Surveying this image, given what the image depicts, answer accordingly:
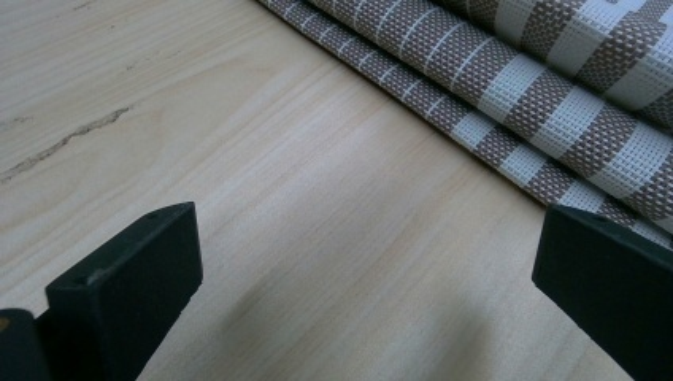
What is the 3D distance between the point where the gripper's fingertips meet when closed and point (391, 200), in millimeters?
23

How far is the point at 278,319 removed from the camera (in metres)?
0.110

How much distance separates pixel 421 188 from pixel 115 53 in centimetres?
15.8

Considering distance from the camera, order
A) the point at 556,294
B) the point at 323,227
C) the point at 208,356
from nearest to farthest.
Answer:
the point at 556,294
the point at 208,356
the point at 323,227

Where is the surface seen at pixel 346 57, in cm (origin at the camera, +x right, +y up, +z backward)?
(0.5, 6.2, -16.0)

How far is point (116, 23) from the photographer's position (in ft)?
0.579

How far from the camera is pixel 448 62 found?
132 millimetres

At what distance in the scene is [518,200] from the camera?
0.135m

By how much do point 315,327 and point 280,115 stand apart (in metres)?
0.089

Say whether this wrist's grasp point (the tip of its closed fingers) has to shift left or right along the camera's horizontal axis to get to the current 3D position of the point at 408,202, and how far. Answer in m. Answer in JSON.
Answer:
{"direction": "right", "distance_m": 0.018}

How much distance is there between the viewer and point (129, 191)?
0.130 m

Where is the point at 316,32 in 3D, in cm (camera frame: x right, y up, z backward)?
(-1.0, 7.6, -16.6)

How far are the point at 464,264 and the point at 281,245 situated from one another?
0.213ft

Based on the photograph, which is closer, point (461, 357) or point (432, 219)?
point (461, 357)

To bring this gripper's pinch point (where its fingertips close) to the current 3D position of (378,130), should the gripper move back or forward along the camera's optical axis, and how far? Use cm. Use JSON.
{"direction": "forward", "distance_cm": 3.5}

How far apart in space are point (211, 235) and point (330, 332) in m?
0.053

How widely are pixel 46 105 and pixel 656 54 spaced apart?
224mm

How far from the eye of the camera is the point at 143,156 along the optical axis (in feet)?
0.451

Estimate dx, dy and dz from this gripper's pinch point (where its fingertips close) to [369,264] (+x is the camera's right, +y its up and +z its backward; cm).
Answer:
(0.2, -1.8, -0.7)

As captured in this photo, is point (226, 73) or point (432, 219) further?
point (226, 73)

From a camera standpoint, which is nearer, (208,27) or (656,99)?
(656,99)

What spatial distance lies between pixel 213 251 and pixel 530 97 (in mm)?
124

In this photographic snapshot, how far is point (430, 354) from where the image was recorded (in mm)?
108

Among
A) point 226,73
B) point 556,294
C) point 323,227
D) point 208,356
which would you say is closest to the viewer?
point 556,294

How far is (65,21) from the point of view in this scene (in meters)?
0.175

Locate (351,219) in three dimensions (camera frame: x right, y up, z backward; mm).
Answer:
(6, -11, -129)

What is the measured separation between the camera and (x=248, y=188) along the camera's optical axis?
13.3cm
